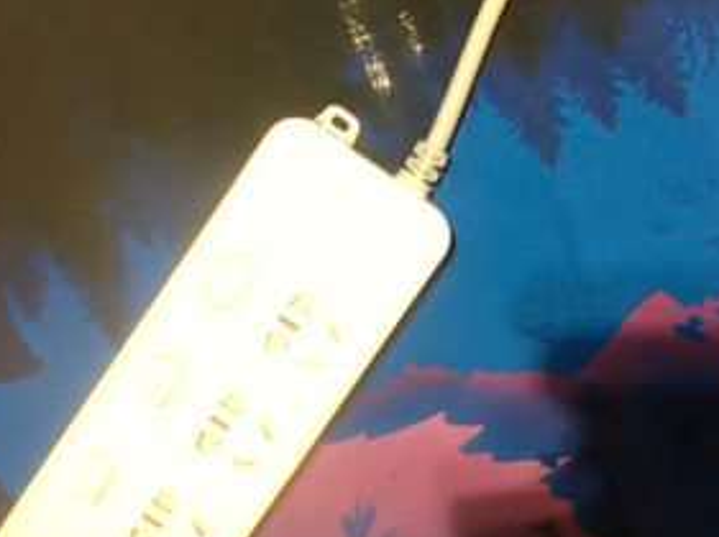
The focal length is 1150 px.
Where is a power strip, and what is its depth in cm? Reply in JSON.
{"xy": [318, 251], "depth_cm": 40.1}
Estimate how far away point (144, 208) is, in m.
0.414
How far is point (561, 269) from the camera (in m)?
0.419
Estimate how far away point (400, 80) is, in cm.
40.8
